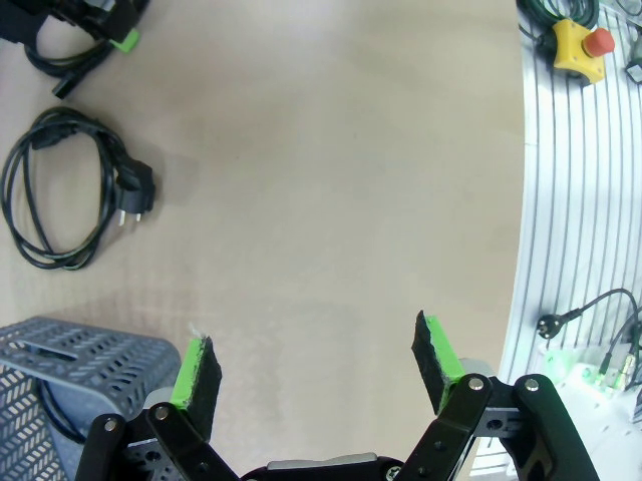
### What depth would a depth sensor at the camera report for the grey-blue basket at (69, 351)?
24.0 cm

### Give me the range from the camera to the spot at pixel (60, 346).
24.5 cm

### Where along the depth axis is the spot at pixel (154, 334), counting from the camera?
31.1 cm

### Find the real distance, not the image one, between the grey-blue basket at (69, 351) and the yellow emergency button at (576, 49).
67.2 cm

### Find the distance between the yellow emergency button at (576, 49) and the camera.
35.9 cm

